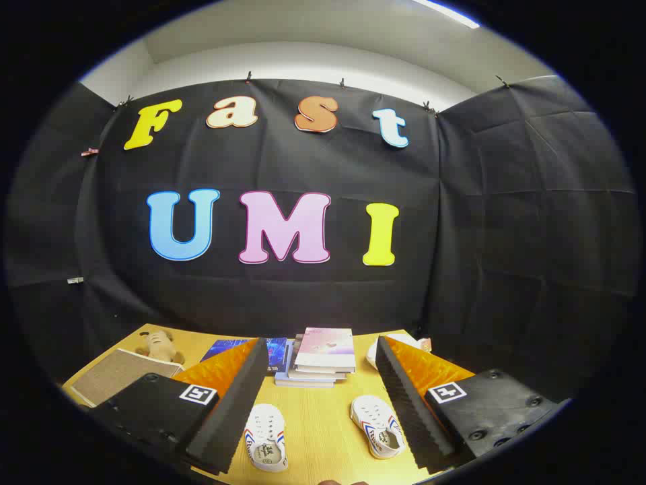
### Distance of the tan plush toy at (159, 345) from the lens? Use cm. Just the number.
47.7

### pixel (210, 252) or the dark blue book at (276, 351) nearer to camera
dark blue book at (276, 351)

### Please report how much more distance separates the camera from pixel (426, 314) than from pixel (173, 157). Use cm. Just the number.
23.7

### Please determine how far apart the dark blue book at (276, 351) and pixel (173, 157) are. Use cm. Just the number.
98.0

